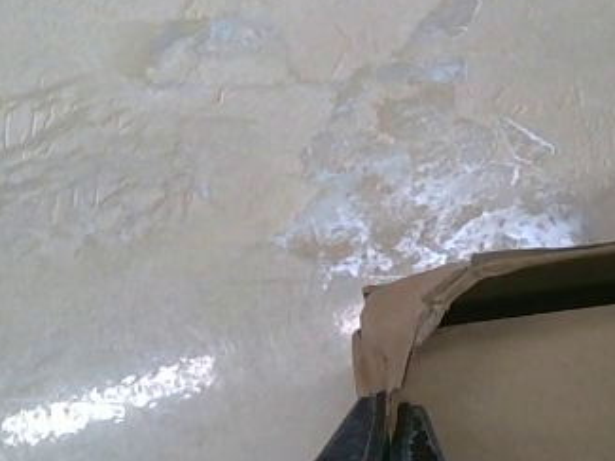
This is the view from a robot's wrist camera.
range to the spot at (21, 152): 0.271 m
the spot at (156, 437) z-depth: 0.243 m
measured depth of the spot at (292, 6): 0.275 m
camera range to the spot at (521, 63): 0.261 m
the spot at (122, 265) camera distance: 0.258 m
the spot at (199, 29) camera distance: 0.276 m
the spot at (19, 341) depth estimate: 0.255 m
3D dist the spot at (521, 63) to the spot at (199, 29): 0.114 m
